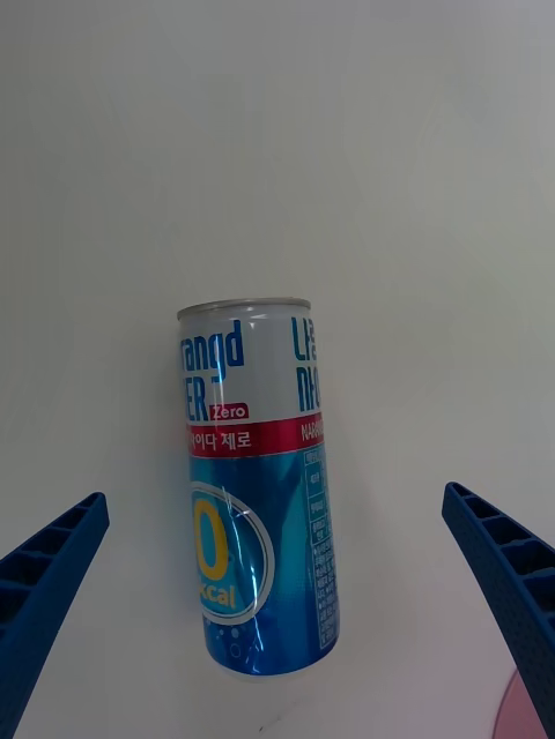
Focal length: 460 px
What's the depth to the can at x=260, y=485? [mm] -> approximately 154 mm
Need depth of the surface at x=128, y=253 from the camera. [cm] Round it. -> approximately 19 cm
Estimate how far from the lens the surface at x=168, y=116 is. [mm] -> approximately 197 mm
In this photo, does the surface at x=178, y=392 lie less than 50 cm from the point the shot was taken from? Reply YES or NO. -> YES
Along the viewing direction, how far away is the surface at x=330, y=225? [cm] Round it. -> approximately 22 cm
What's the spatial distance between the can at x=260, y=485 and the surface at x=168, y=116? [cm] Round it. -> approximately 16 cm
